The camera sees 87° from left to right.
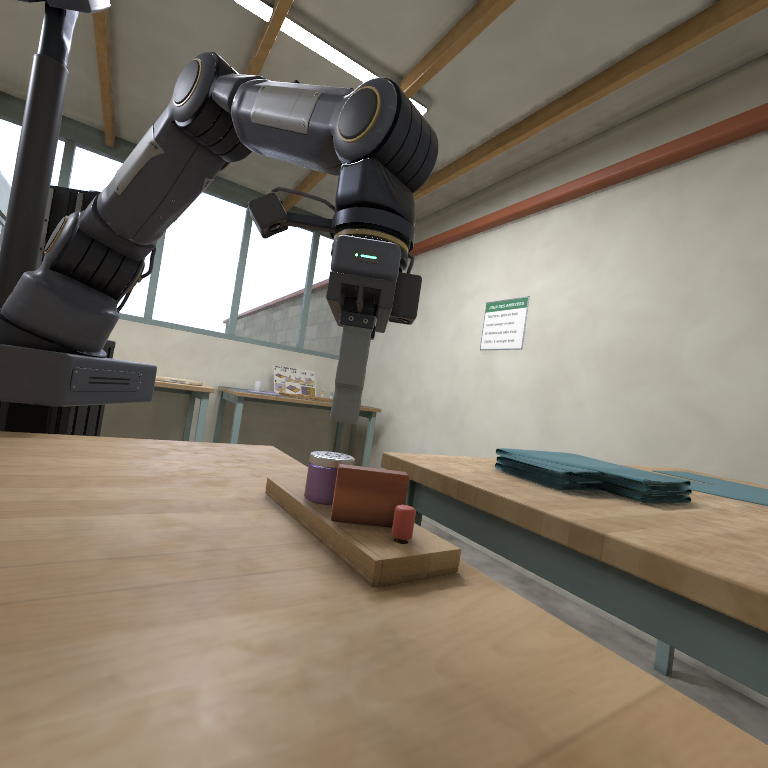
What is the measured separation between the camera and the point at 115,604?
207 mm

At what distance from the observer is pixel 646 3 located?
1621 mm

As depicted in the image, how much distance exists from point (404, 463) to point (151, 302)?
3.31 m

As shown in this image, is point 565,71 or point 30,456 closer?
point 30,456

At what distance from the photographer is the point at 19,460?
1.429ft

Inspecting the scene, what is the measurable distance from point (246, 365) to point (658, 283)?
3.21 meters

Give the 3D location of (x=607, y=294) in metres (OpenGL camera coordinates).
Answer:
(1.224, 0.490, -2.203)

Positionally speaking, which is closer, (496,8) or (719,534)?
(719,534)

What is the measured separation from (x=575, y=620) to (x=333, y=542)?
2135 mm

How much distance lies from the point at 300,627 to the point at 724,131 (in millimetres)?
2531

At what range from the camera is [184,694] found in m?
0.16

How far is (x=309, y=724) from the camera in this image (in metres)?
0.15

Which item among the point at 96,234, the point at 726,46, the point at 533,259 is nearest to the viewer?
the point at 96,234

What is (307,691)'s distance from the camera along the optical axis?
0.17 m

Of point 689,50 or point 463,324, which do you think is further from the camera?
point 463,324

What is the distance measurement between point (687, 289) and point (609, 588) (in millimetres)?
1917

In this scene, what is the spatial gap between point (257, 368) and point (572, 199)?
2.90 metres

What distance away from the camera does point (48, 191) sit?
764 millimetres

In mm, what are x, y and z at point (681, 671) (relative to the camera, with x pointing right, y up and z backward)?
(1208, -1168, -1634)

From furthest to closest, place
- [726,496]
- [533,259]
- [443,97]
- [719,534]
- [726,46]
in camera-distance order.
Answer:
1. [533,259]
2. [443,97]
3. [726,46]
4. [726,496]
5. [719,534]

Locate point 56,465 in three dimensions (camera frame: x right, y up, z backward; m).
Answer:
(-0.356, -0.088, -0.437)

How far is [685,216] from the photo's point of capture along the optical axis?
1.93 metres

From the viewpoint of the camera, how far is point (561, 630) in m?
0.24
